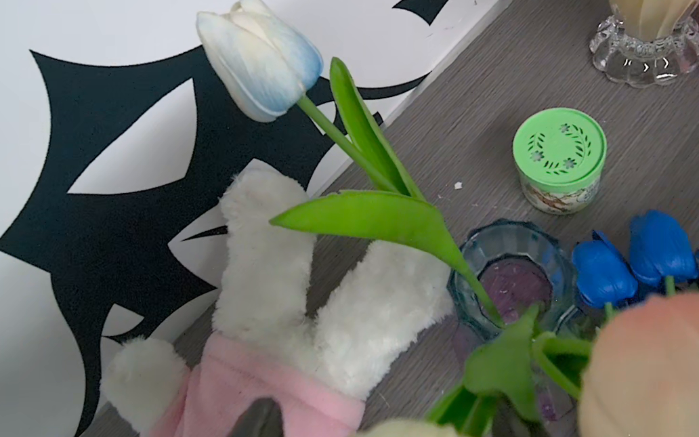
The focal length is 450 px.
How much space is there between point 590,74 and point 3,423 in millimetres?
589

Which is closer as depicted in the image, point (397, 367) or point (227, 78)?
point (227, 78)

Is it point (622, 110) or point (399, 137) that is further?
point (399, 137)

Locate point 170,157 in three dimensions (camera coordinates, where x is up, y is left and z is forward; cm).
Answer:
(4.9, 14.4, 37.7)

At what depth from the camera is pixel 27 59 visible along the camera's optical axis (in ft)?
0.936

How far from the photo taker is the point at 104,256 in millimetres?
390

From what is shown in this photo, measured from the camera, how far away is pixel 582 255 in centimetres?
28.1

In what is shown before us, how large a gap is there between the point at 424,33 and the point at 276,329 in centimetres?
32.1

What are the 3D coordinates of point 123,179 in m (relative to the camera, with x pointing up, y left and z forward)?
(0.031, 0.174, 0.365)

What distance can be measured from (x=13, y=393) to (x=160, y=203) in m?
0.185

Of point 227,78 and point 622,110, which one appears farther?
point 622,110

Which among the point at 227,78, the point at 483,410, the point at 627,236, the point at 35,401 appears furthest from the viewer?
the point at 35,401

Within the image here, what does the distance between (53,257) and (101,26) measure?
6.70 inches

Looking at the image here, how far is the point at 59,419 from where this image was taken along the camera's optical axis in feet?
1.473

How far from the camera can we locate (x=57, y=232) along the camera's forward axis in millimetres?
356

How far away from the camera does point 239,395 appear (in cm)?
30.5

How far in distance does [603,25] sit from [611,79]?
2.18 inches

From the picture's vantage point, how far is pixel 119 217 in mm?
378

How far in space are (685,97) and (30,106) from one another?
500 mm

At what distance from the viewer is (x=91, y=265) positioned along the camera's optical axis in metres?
0.388

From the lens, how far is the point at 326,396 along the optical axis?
31.2 centimetres

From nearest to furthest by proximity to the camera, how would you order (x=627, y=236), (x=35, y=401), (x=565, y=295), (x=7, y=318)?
(x=565, y=295), (x=627, y=236), (x=7, y=318), (x=35, y=401)

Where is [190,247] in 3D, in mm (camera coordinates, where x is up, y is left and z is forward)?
(-22, 144, 435)
